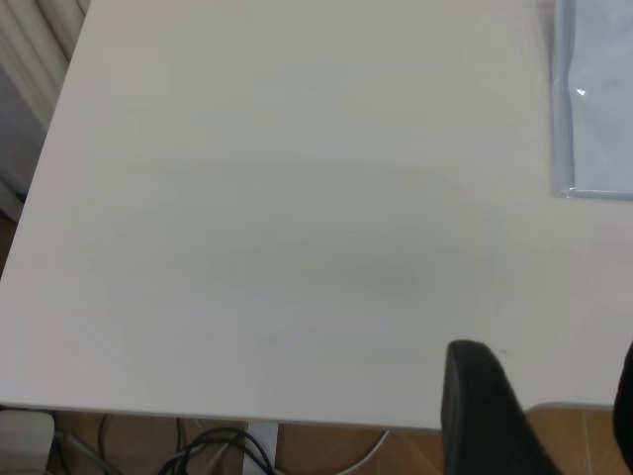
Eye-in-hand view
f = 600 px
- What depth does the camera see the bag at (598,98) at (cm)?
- Around 57.2 centimetres
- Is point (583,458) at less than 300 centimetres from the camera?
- Yes
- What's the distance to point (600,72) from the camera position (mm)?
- Around 583 millimetres
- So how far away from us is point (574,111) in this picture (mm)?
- Around 568 millimetres
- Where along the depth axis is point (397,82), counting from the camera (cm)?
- Around 59.4 centimetres
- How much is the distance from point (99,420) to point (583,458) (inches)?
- Around 43.4 inches
